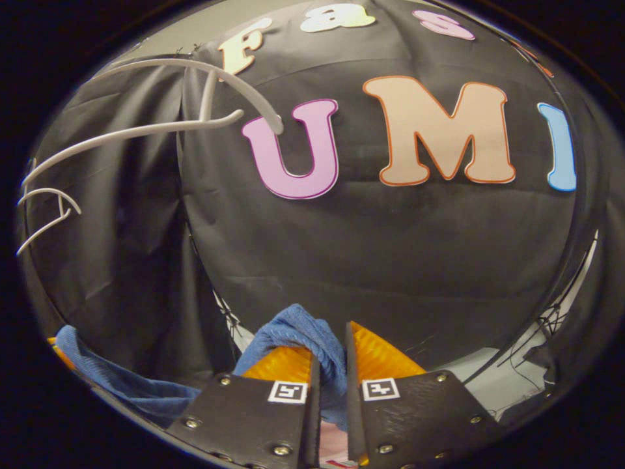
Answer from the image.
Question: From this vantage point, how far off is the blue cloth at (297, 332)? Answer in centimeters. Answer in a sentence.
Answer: The blue cloth at (297, 332) lies at roughly 10.6 cm from the camera.

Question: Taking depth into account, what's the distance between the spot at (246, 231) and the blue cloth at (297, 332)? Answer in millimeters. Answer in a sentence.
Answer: Measured point to point, the spot at (246, 231) and the blue cloth at (297, 332) are 502 mm apart.

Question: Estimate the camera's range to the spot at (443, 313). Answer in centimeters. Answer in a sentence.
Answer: Along the camera's viewing axis, the spot at (443, 313) is 44.9 cm out.

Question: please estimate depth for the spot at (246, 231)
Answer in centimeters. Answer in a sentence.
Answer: The camera is separated from the spot at (246, 231) by 57.0 cm.

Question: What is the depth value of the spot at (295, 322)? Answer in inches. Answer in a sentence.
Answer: The spot at (295, 322) sits 4.4 in from the camera.

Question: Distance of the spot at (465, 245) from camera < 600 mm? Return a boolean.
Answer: True

